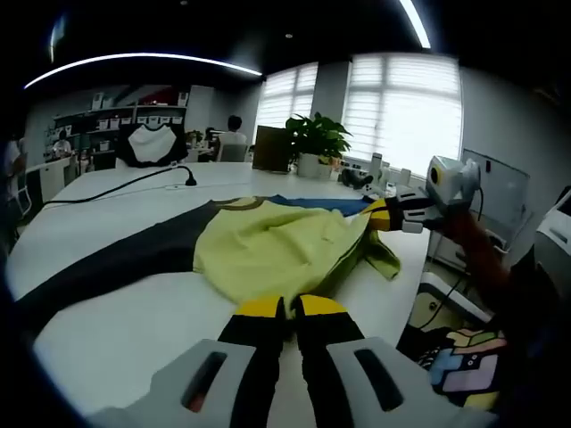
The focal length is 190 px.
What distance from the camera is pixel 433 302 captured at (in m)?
1.10

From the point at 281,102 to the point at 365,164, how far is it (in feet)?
7.49

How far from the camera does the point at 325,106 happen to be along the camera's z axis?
104.05 inches

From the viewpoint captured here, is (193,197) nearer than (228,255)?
No

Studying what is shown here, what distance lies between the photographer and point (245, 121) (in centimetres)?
432.8

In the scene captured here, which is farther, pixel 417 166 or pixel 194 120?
pixel 194 120

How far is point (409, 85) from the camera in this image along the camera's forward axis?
167.1cm

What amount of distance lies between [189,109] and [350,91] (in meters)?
3.99

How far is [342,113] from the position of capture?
2.46m

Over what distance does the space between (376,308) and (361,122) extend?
2.70 metres

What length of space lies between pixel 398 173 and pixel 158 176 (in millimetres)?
2401

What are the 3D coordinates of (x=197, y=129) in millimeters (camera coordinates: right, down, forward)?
(-2511, -2187, 4200)

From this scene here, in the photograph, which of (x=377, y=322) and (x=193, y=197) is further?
(x=193, y=197)

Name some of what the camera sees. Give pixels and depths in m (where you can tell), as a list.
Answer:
- white table (116, 330)
- blue panel (316, 202)
- black cable (119, 187)
- potted plant (314, 147): 0.938 m
- long dark band (116, 267)
- yellow-green garment (277, 254): 0.238 m

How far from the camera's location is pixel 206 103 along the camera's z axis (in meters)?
4.15

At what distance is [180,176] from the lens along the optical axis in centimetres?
59.9

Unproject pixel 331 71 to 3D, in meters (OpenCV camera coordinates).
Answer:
(0.650, -2.309, 2.413)

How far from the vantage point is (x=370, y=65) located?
1.97 m
